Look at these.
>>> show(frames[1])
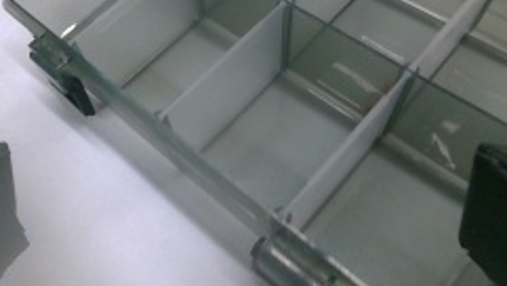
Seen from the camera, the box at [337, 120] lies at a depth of 18.7 cm.
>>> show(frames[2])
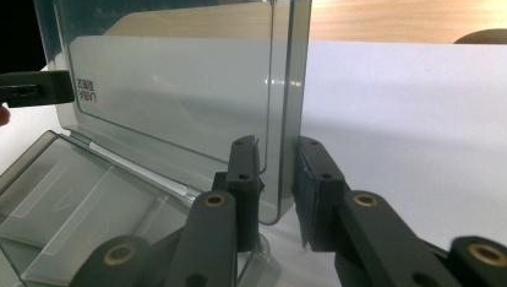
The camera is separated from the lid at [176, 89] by 14.8 cm.
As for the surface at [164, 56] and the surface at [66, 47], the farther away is the surface at [66, 47].
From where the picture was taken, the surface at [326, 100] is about 17.2 cm away.
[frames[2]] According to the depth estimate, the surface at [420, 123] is 14.1 cm from the camera.
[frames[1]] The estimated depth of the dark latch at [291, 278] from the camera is 13.2 cm.
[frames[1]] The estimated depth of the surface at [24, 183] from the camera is 17.7 cm.
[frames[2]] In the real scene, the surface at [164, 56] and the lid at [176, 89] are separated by 1.9 cm, point to point.
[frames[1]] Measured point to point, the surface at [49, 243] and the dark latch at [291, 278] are 9.4 cm apart.
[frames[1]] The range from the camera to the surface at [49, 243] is 16.6 cm.
